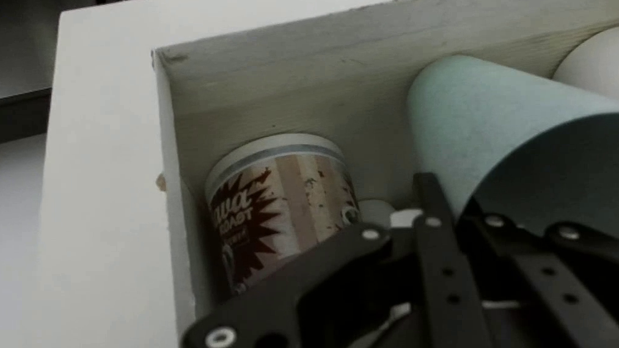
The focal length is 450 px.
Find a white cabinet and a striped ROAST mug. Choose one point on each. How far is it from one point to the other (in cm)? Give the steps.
White cabinet: at (97, 112), depth ≈ 16.9 cm
Striped ROAST mug: at (293, 192), depth ≈ 23.8 cm
Gap in the image plane ≈ 7.3 cm
Depth gap = 23.8 − 16.9 = 6.9 cm
Straight-line distance = √(gap in the image plane² + depth gap²) = √(7.3² + 6.9²) = 10.0 cm
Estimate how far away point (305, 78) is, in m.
0.233
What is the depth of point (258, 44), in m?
0.207
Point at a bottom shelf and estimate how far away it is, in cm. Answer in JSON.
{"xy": [355, 105], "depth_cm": 26.2}
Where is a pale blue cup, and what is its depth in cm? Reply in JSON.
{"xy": [501, 112], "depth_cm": 16.6}
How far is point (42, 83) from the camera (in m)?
0.458
